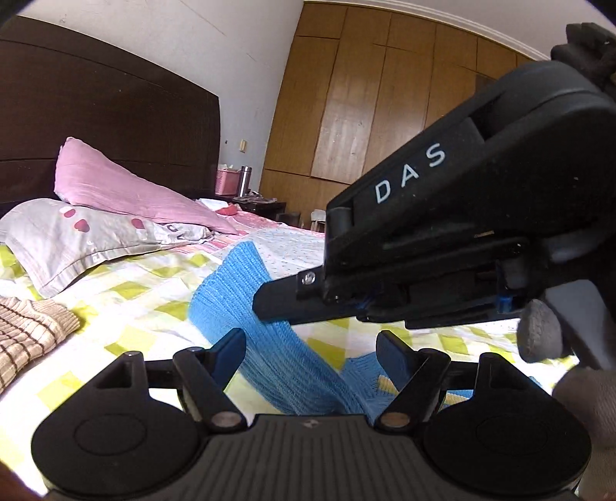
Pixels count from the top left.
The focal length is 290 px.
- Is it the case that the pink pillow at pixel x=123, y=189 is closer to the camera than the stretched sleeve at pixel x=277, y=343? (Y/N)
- N
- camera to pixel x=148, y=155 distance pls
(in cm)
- ~92.1 centimeters
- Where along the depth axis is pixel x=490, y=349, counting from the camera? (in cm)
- ~44.7 centimeters
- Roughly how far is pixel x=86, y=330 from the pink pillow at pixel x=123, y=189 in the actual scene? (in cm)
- ~53.7 centimeters
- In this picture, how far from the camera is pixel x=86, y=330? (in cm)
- ~28.6 centimeters
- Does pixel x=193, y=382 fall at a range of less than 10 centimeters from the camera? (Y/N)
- Y
